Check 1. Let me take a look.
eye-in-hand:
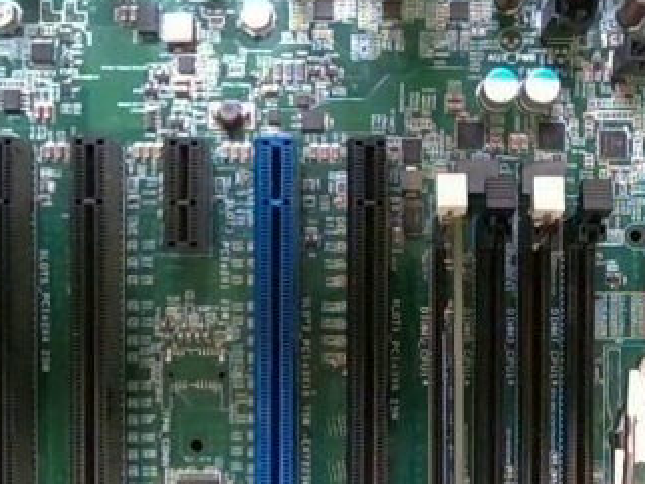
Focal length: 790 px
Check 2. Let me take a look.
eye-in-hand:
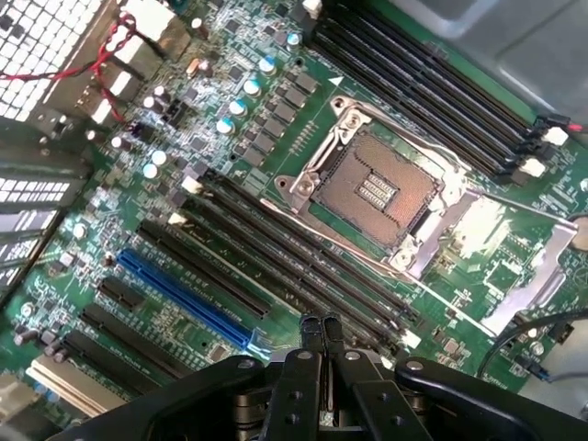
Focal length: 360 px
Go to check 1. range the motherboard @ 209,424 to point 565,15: 4.8 in
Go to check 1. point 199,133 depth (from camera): 7.5 in
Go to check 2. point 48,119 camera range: 7.2 in
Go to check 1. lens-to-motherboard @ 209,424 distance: 7.2 in
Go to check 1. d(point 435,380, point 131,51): 4.1 in
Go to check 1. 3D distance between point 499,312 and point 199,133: 3.2 in
